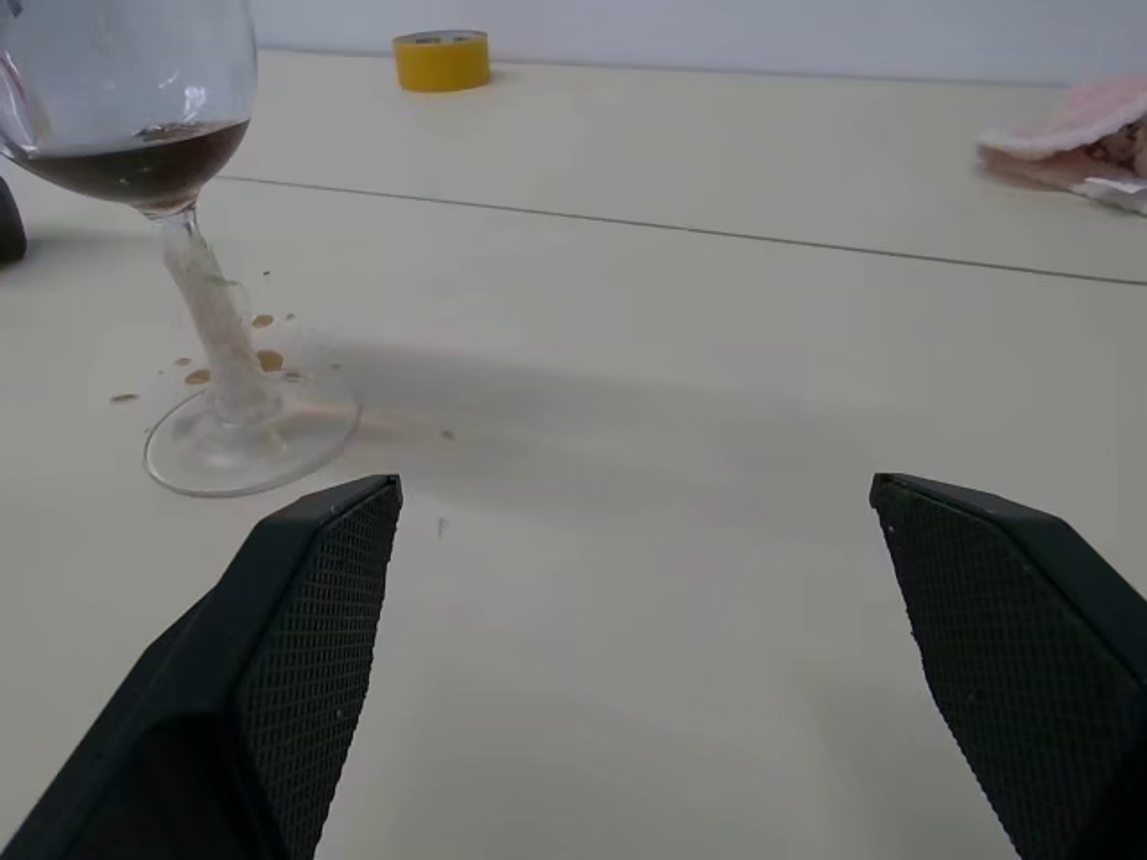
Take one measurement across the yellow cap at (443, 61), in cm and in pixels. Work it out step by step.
Real size ~ 7.9 cm
Endpoints: (399, 66), (488, 56)
Size in the image = sqrt((488 - 399)**2 + (66 - 56)**2) = 90 px
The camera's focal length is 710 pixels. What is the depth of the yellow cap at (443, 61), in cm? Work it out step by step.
Distance = focal length * real size / size in the image = 710 * 7.9 / 90 = 62.3 cm
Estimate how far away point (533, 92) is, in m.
0.583
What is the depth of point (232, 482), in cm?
20.6
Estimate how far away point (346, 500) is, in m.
0.085
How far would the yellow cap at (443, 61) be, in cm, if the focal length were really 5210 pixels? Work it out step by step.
Distance = focal length * real size / size in the image = 5210 * 7.9 / 90 = 457.3 cm
